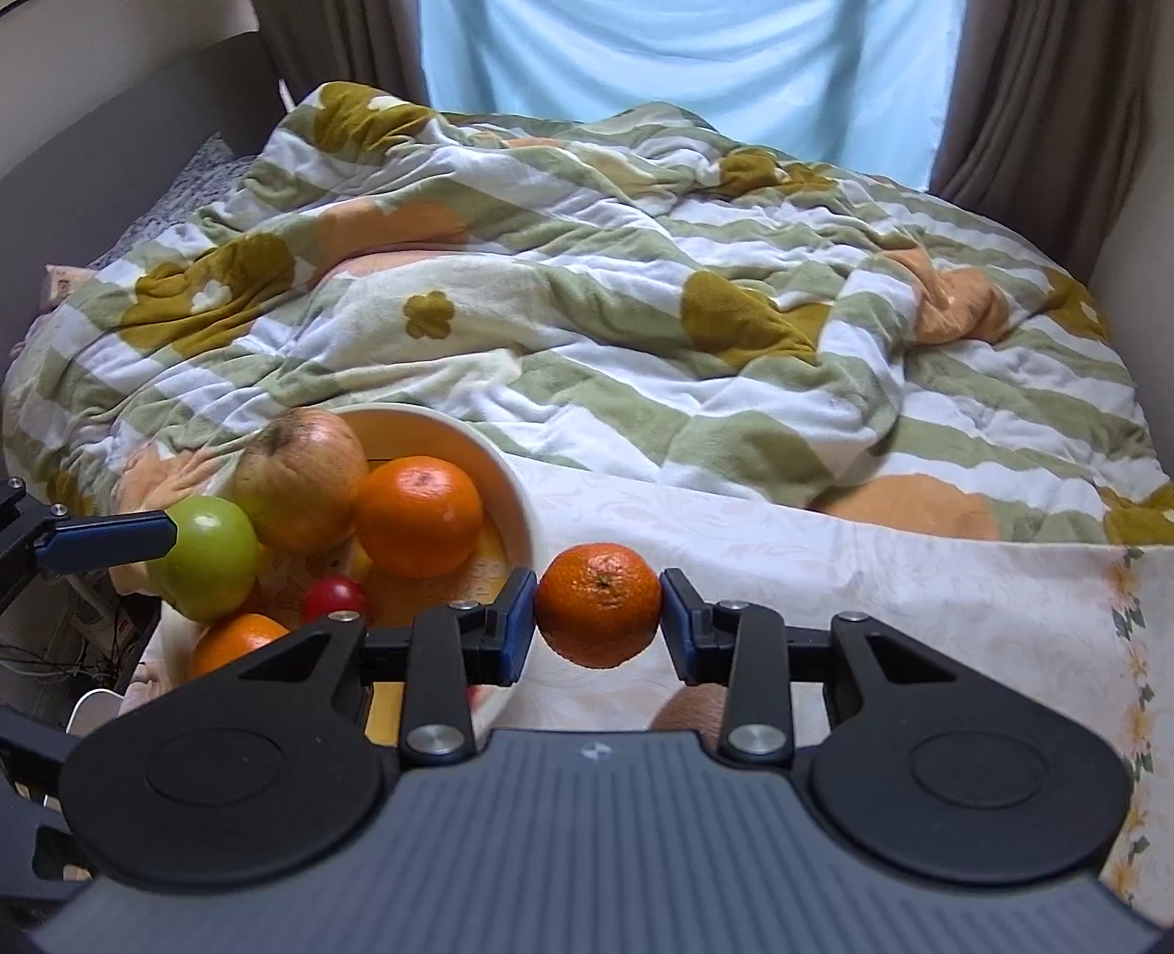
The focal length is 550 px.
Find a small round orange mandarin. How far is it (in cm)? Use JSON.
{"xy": [599, 602], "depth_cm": 12.2}
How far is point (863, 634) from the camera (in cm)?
8.3
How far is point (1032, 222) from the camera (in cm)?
86.9
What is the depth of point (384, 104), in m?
0.768
